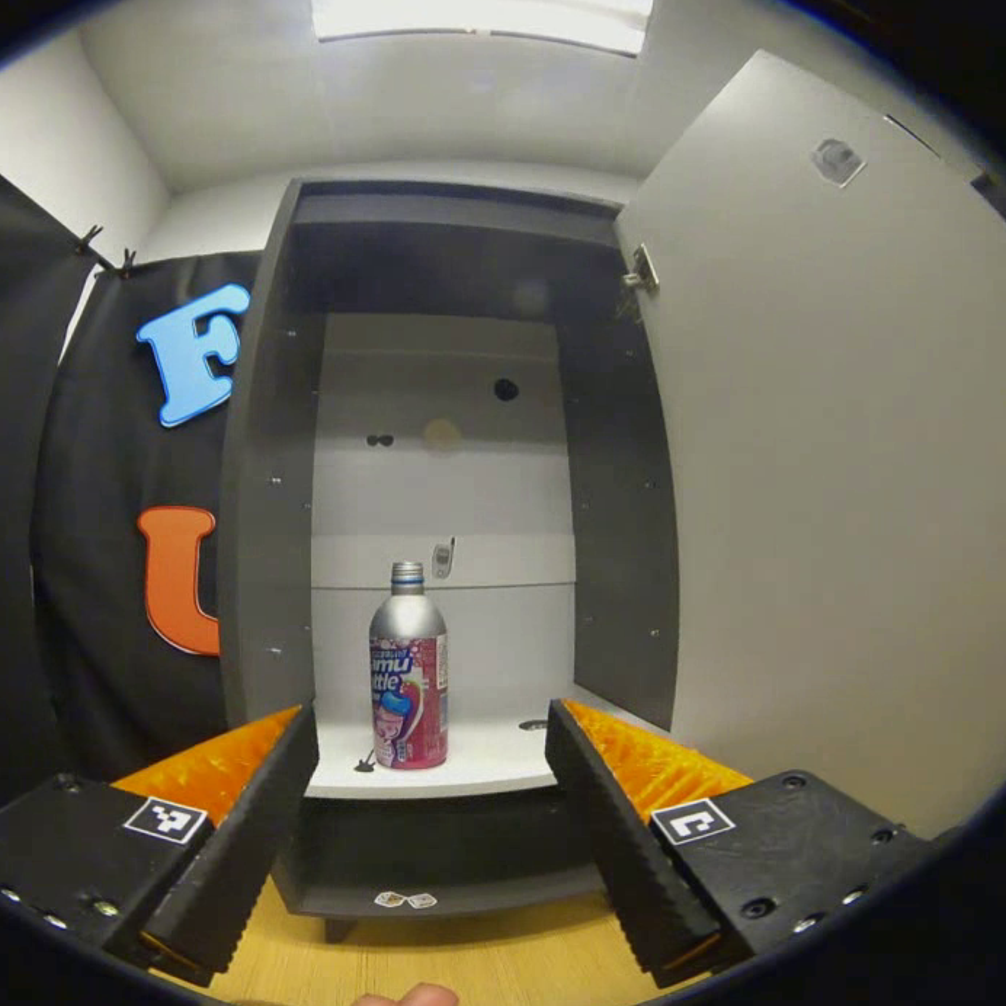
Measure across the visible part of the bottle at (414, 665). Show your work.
Physical size ≈ 5.5 cm
Opposite edges: (371, 665), (447, 665)
Size in pixels = 447 - 371 = 76 px
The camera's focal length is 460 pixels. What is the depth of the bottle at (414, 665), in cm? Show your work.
Depth = focal length × physical size / size in pixels = 460 × 5.5 / 76 = 33.3 cm
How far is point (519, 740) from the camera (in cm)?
37.2
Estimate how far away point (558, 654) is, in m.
0.573
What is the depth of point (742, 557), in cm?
27.3
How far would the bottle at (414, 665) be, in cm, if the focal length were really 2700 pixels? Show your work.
Depth = focal length × physical size / size in pixels = 2700 × 5.5 / 76 = 195.4 cm
